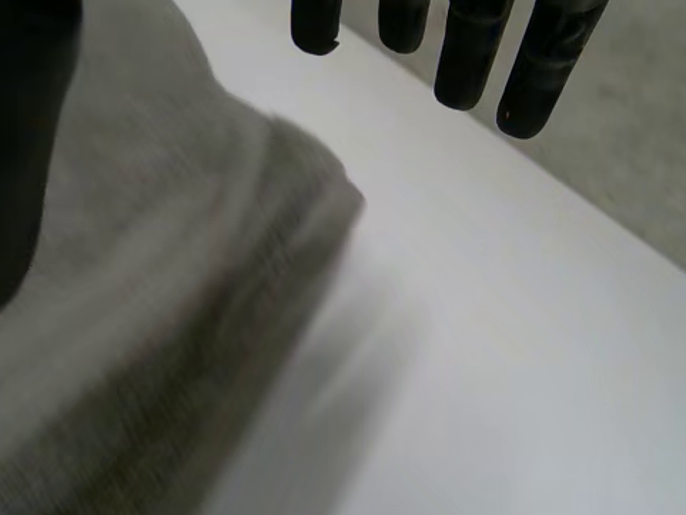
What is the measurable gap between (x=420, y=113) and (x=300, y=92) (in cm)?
16.0

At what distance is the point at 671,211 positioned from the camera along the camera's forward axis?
0.659 metres

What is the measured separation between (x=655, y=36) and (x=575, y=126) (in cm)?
11.5

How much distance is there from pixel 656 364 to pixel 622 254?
0.173 meters

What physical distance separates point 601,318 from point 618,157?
28.3 cm

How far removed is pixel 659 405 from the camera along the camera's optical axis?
0.404 metres

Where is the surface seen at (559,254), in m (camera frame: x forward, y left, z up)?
(0.507, -0.188, 0.003)

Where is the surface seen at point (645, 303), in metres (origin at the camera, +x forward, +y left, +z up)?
(0.528, -0.270, -0.041)

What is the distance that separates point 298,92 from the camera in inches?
20.28

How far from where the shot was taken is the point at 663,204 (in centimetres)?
65.9

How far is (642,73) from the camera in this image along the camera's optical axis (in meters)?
0.617

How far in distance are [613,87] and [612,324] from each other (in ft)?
1.012

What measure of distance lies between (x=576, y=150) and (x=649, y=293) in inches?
7.85

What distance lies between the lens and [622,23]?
60.6 centimetres

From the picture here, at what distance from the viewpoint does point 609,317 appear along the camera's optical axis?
46.2 cm

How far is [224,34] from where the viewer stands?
52.9 centimetres

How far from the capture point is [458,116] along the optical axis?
2.222ft

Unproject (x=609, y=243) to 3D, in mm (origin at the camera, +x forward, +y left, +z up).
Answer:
(595, -270, 15)
